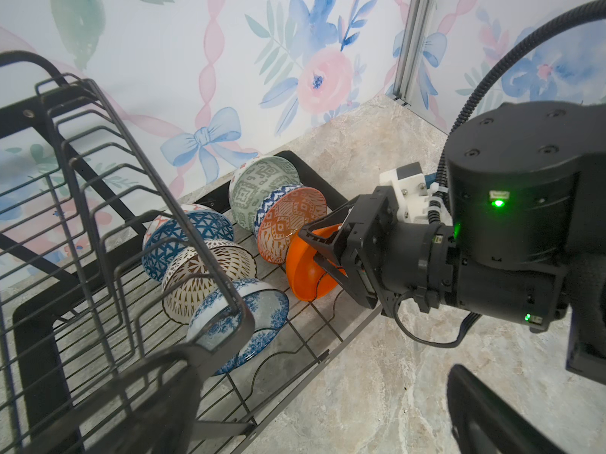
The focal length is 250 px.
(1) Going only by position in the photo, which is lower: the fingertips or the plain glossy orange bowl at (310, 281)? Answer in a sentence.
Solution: The fingertips are lower in the photo.
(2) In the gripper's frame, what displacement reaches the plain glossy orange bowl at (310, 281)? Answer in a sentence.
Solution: Move the gripper 0.014 m to the left, 0.115 m down and 0.212 m forward.
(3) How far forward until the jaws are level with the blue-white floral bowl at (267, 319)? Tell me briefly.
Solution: Around 0.189 m forward.
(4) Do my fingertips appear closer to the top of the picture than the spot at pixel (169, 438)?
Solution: Yes.
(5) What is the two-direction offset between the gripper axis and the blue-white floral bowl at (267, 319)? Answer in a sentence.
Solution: The sideways and vertical offset from the gripper's axis to the blue-white floral bowl at (267, 319) is 0.070 m to the left and 0.154 m down.
